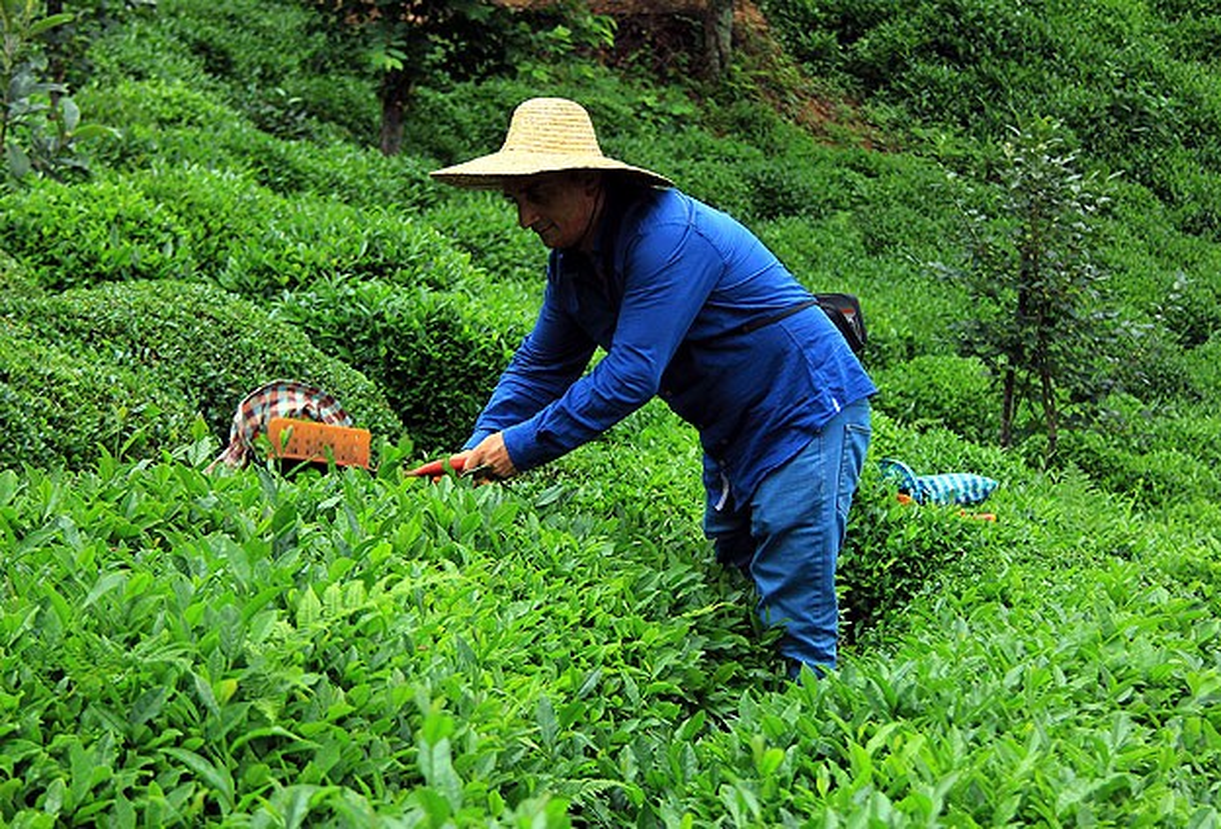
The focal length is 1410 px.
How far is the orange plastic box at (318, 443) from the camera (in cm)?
381.6
